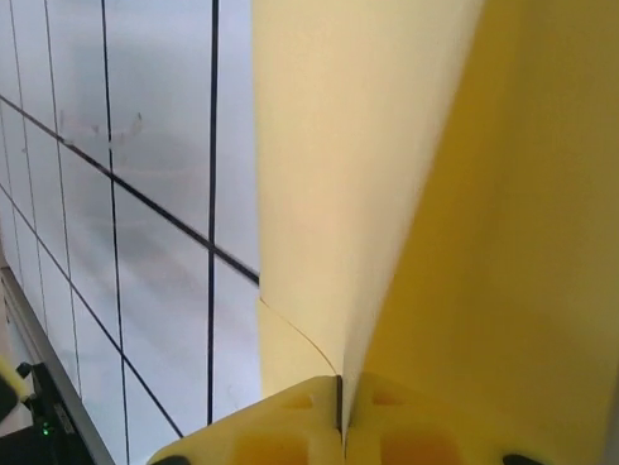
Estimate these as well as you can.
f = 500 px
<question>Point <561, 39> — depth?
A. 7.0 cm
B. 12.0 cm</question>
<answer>A.</answer>
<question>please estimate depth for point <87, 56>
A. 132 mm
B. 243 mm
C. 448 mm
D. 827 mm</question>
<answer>B.</answer>
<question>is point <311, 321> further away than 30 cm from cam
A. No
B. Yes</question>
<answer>A.</answer>
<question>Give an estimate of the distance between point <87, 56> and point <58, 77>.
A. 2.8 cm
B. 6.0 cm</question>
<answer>B.</answer>
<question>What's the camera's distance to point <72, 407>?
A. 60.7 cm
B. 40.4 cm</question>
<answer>B.</answer>
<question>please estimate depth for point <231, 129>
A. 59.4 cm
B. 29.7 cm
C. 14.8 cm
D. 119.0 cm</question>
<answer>C.</answer>
